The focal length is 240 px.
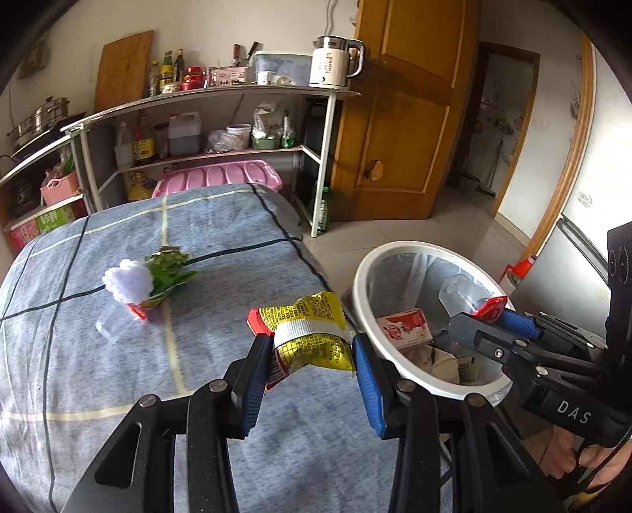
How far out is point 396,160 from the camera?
46.29 inches

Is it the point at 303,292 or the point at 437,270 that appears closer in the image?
the point at 303,292

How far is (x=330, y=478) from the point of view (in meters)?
0.120

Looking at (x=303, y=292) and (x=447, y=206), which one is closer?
(x=303, y=292)

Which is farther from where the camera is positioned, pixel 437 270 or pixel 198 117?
pixel 198 117

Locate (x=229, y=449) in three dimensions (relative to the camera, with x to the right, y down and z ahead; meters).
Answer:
(-0.058, 0.119, 0.129)

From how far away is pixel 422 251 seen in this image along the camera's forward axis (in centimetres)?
34.3

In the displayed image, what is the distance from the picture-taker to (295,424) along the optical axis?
0.149 meters

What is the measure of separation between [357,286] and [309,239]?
3.191 ft

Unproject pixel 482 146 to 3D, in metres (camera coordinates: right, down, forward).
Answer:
(2.215, -1.700, 2.253)

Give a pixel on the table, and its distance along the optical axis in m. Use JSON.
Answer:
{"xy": [118, 355], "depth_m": 0.158}

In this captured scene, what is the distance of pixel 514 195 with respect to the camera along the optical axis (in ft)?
5.427

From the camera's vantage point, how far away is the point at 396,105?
0.941 metres

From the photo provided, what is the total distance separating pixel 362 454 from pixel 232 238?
0.270m

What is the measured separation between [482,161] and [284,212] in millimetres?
3395

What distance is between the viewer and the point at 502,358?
0.311 ft

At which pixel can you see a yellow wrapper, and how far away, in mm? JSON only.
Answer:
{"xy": [316, 336], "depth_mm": 109}

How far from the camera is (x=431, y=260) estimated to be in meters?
0.349

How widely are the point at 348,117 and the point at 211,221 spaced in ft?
3.183
